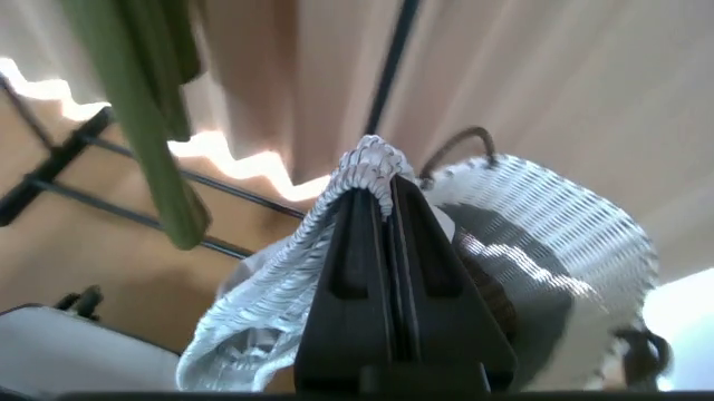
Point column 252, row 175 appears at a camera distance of 0.963m.
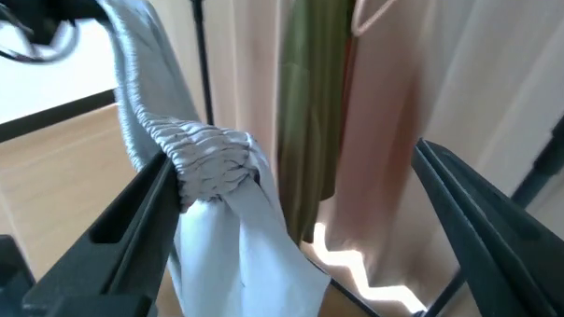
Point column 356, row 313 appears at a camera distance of 0.902m.
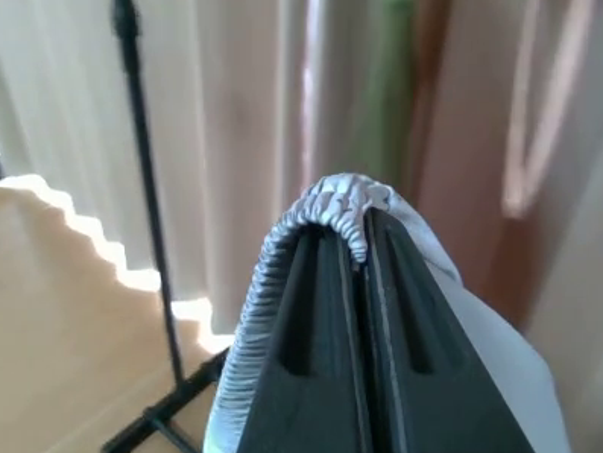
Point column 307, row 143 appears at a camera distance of 0.698m.
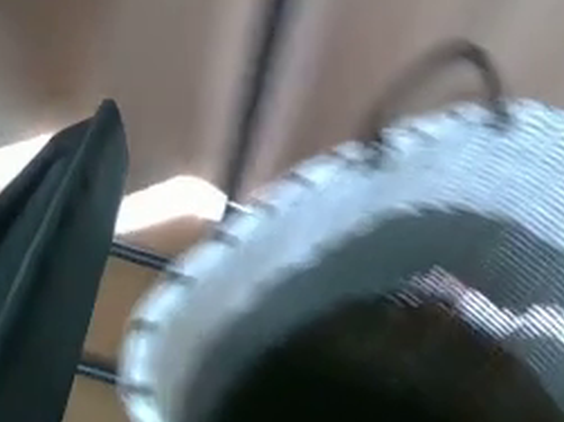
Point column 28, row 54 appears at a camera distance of 0.873m.
